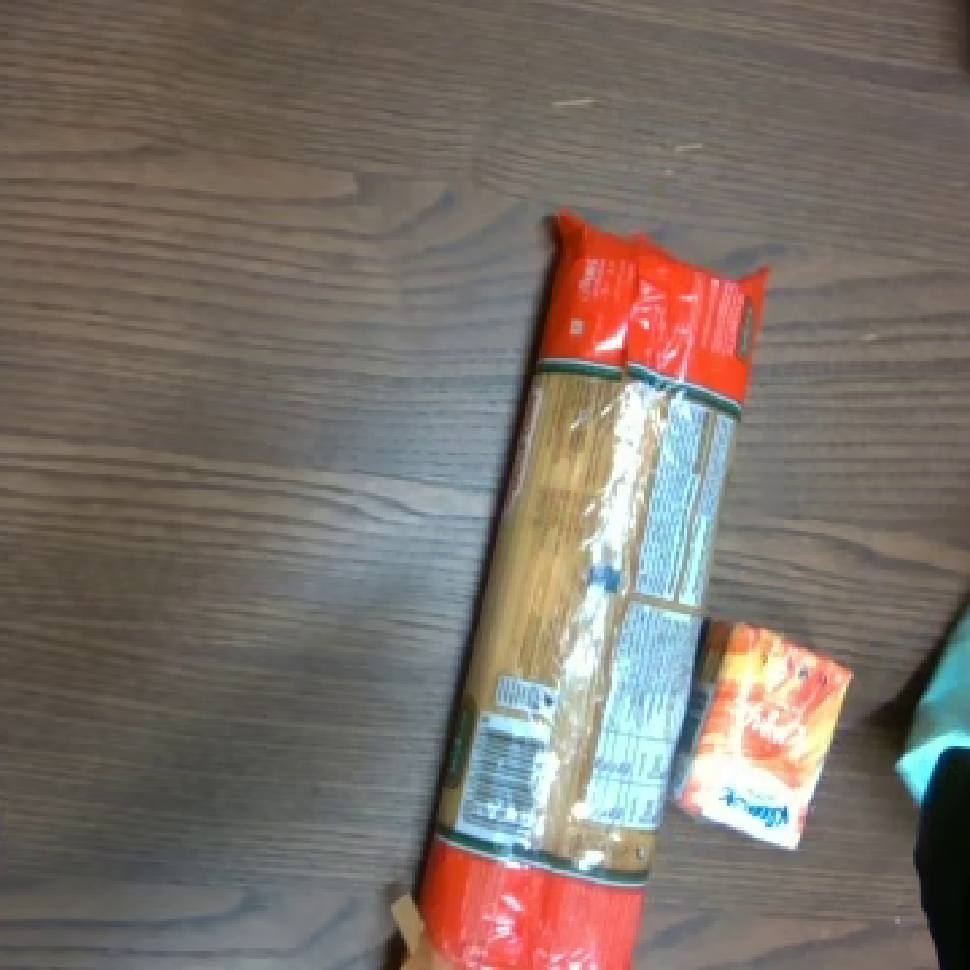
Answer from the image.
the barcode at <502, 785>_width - 2.6 cm.
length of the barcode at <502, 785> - 4.3 cm.
